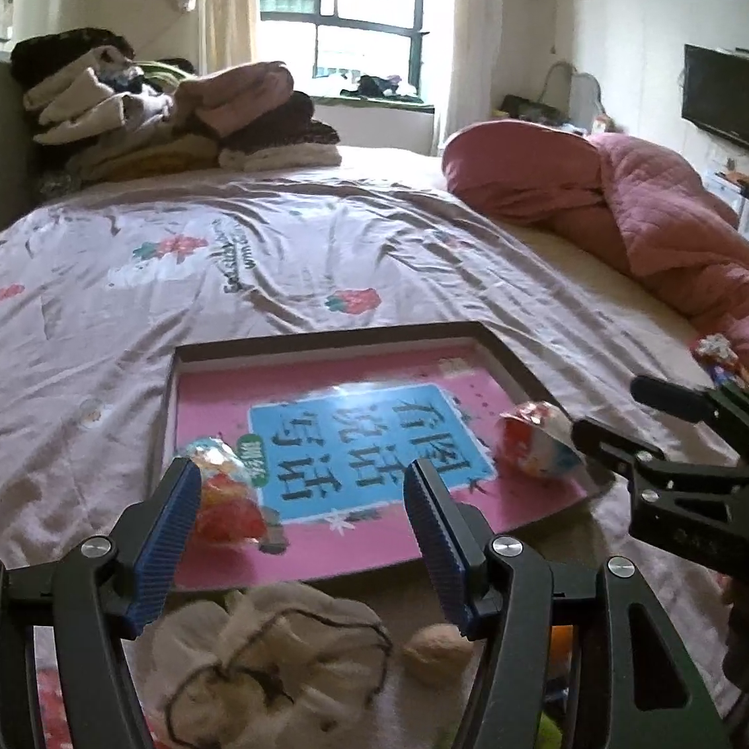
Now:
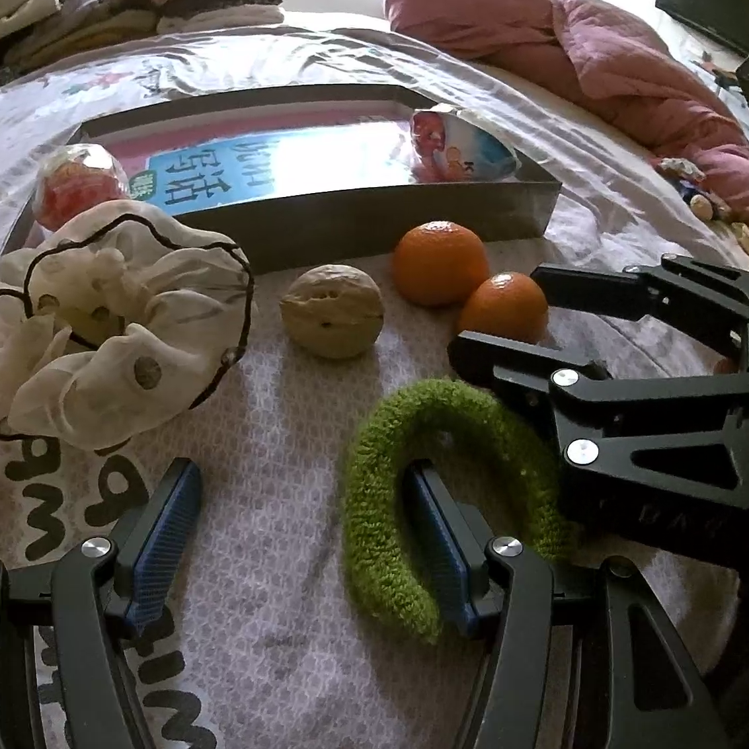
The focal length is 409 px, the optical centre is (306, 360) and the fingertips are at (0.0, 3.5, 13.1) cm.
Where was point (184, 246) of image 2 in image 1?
[341, 624]
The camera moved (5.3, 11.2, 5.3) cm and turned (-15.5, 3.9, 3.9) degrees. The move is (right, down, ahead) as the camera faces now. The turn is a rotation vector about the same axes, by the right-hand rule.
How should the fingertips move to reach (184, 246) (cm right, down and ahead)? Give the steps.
Match in image 1: (341, 624)
Lens distortion: too large to triangulate
Estimated depth ≈ 13.4 cm
Right of the camera ≈ -4.3 cm
Down from the camera ≈ -4.0 cm
Offset = (right, down, depth) - fingertips = (-4.3, -4.0, 13.4) - (0.0, 3.5, 13.1) = (-4.3, -7.5, 0.3) cm
Would the fingertips close on that exact spot? no
